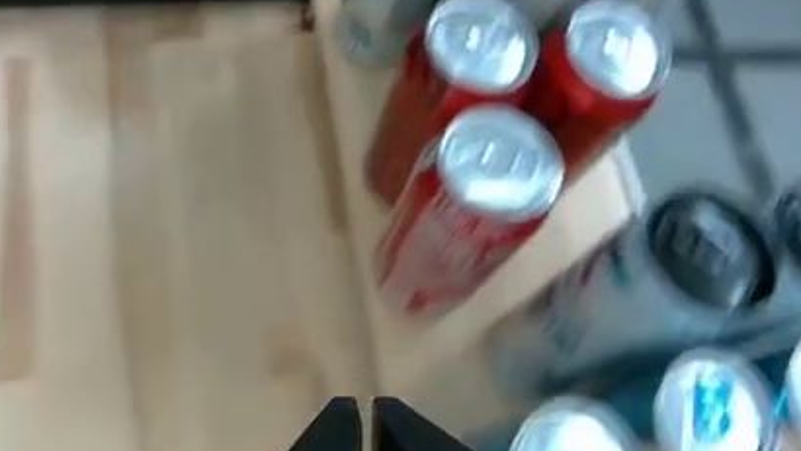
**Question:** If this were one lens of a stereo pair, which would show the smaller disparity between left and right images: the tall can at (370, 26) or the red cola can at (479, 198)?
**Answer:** the tall can

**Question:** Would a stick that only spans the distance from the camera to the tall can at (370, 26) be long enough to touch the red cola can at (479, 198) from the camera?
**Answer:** yes

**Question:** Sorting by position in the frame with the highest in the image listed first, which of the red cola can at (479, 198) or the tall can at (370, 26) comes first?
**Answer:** the tall can

